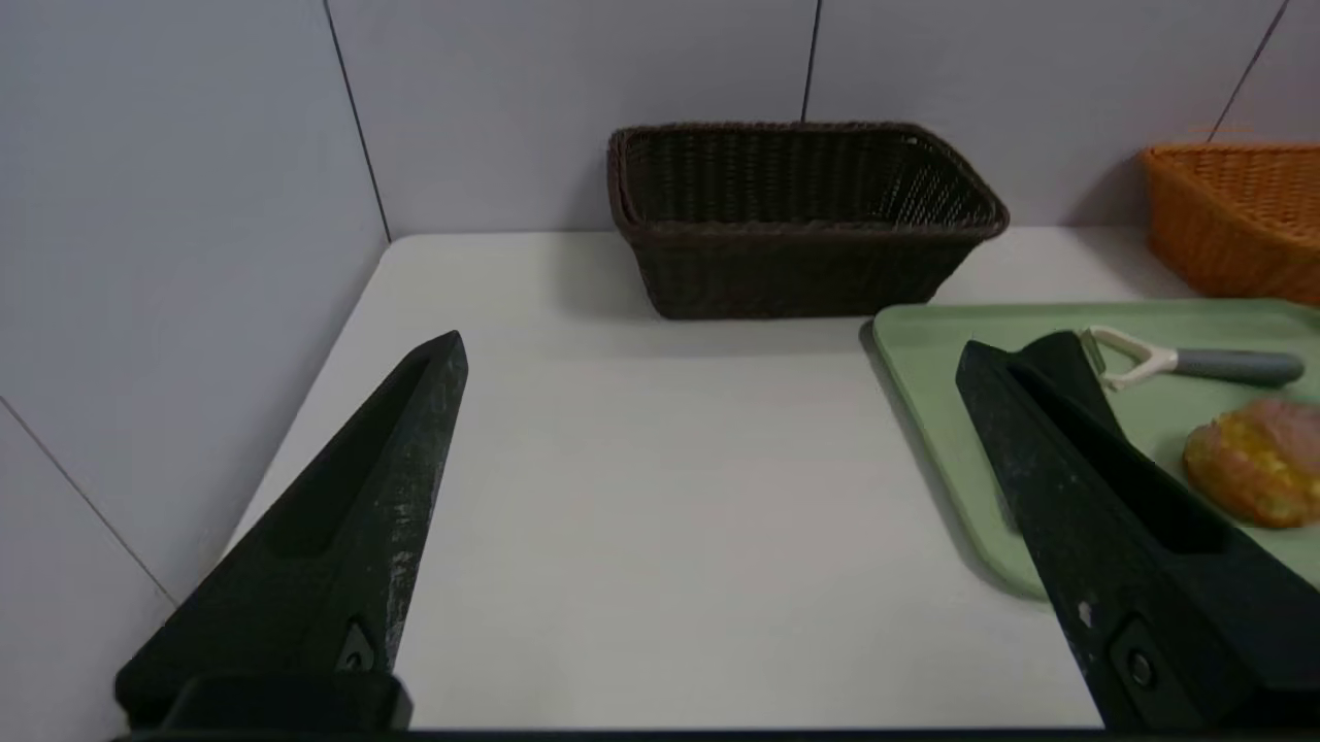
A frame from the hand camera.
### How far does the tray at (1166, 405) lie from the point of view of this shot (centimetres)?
Close to 46.5 cm.

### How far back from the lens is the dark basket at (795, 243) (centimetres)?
Depth: 46.1 cm.

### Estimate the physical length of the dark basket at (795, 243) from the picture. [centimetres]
I'd say 28.5 cm.

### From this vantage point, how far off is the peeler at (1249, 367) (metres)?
Roughly 0.476 m.

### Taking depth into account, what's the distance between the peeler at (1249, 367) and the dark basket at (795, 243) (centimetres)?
That's roughly 34.4 cm.

